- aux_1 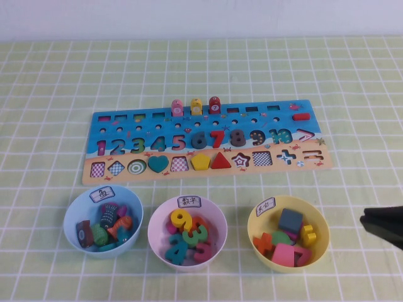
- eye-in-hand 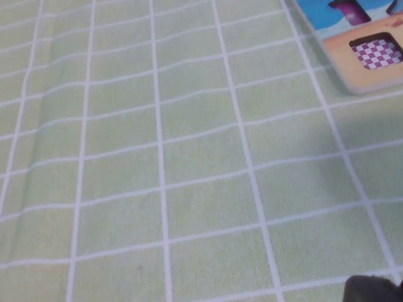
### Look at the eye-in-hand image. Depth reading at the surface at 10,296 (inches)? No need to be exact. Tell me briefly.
Estimated at 13 in.

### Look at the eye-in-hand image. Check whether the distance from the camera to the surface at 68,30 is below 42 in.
yes

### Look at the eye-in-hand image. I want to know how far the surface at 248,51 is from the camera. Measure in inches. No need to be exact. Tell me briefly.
18 in or so.

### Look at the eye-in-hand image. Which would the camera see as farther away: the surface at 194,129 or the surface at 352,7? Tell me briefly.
Looks like the surface at 352,7.

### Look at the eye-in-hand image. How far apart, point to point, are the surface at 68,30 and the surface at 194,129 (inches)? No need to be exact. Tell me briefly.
Roughly 8 in.

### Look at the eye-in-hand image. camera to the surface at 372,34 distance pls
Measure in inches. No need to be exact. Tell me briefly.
It's about 17 in away.

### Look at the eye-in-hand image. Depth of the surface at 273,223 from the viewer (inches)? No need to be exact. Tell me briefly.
I'd say 13 in.

